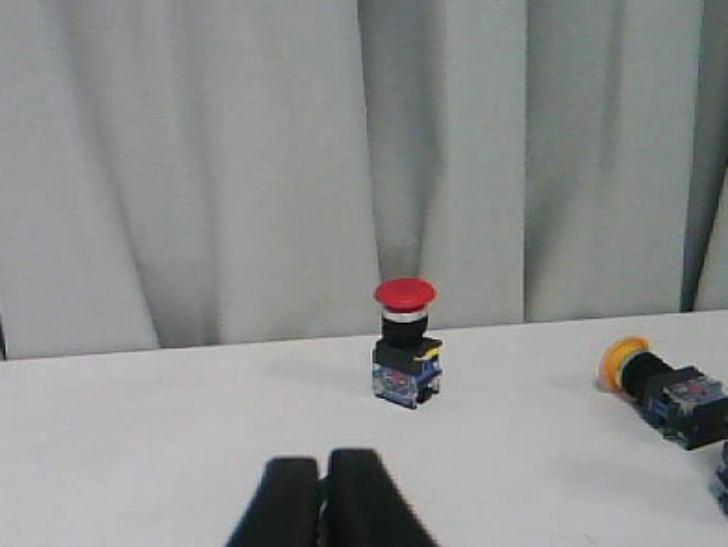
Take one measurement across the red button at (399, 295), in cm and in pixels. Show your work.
Physical span ≈ 3.8 cm
Endpoints: (375, 295), (436, 295)
Span in the image = 436 − 375 = 61 px
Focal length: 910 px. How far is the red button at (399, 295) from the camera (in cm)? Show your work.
Depth = focal length × physical span ÷ span in the image = 910 × 3.8 ÷ 61 = 56.7 cm
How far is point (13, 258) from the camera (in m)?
0.645
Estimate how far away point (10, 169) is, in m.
0.614
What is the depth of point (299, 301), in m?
0.679
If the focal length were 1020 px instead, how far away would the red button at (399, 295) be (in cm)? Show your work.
Depth = focal length × physical span ÷ span in the image = 1020 × 3.8 ÷ 61 = 63.5 cm
